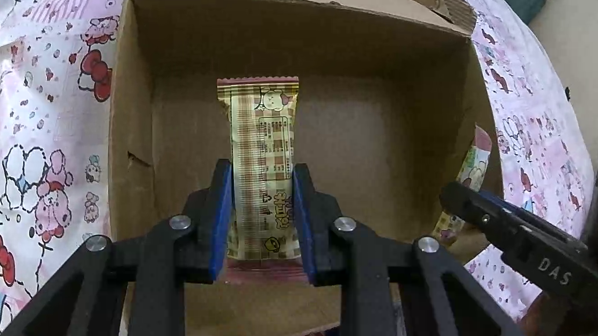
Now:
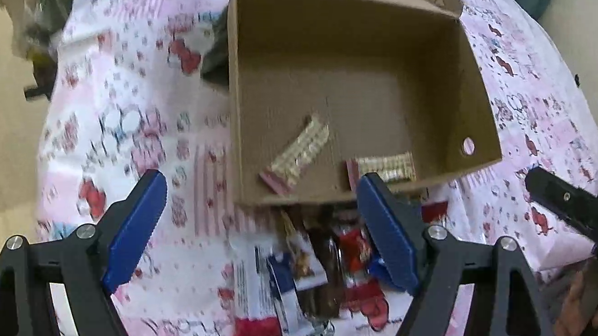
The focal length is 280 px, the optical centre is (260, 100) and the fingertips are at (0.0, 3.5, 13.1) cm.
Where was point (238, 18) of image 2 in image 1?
[137, 35]
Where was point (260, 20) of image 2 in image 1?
[177, 36]
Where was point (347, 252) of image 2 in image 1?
out of view
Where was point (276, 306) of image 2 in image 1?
out of view
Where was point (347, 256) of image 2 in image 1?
out of view
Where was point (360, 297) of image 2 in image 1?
out of view
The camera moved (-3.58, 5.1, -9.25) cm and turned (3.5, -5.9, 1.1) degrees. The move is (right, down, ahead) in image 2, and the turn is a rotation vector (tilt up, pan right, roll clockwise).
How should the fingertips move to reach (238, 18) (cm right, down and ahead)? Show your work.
Match in image 1: (137, 35)
Lens distortion: too large to triangulate
Estimated depth: about 27.0 cm
Right of the camera: about -2.2 cm
Down from the camera: about -8.2 cm
Offset = (right, down, depth) - fingertips = (-2.2, -8.2, 27.0) - (0.0, 3.5, 13.1) = (-2.2, -11.7, 13.9) cm
Between the fingers? no
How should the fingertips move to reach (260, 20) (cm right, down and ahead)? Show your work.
Match in image 1: (177, 36)
Lens distortion: small
With the camera's turn undone = (177, 36) rotated by (-3.5, 5.9, -1.1) degrees = (207, 56)
Shift in x = 207 - 260 = -53 px
Pixels from centre = 207 - 260 = -53 px
Depth = (focal length * move right - pixels from centre * move ahead) / shift = (280 * (-3.58) - (-53) * (-9.25)) / (-53) = (-1002.4 - 490.25) / (-53) = -1492.65 / (-53) = 28.2 cm
Right of the camera: about -0.1 cm
Down from the camera: about -8.3 cm
Offset = (right, down, depth) - fingertips = (-0.1, -8.3, 28.2) - (0.0, 3.5, 13.1) = (-0.1, -11.8, 15.1) cm
Between the fingers? no
